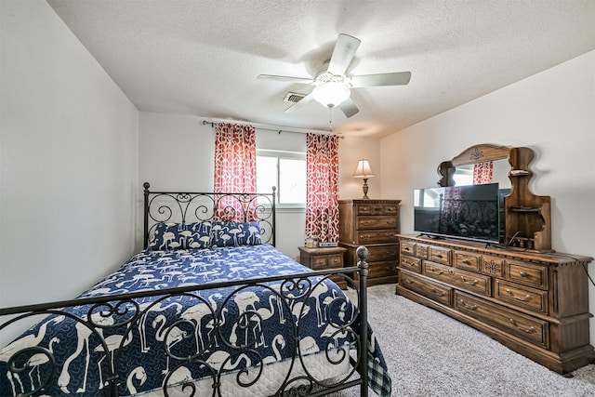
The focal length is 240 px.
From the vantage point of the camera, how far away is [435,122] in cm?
339

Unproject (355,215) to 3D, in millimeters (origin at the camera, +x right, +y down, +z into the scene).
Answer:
(908, 261, 3699)

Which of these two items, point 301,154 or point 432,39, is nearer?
point 432,39

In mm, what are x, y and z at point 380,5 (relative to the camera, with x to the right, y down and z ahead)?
(523, -1214, 1487)

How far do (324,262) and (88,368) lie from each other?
2.88 m

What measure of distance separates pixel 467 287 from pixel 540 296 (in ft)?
1.99

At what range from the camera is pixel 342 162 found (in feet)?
13.9

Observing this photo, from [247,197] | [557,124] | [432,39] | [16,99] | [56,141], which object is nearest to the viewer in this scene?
[16,99]

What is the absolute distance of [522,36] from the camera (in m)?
1.78

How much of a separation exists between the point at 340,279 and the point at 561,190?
8.64 ft

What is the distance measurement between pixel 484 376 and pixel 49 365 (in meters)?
2.57

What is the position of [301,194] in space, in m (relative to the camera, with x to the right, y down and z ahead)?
(0.07, -0.06, 3.98)

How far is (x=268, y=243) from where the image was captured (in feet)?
12.2

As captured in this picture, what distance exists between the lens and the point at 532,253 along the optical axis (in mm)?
2062

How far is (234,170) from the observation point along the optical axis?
350 cm

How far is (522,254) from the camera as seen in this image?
2047mm

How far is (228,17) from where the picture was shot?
5.19 ft

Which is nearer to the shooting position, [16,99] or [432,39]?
[16,99]

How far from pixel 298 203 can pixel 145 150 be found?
2.32 metres

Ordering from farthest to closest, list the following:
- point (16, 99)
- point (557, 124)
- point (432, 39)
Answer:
1. point (557, 124)
2. point (432, 39)
3. point (16, 99)

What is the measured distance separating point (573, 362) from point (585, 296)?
53 cm

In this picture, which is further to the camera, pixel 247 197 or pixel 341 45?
pixel 247 197

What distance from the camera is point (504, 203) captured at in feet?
8.00
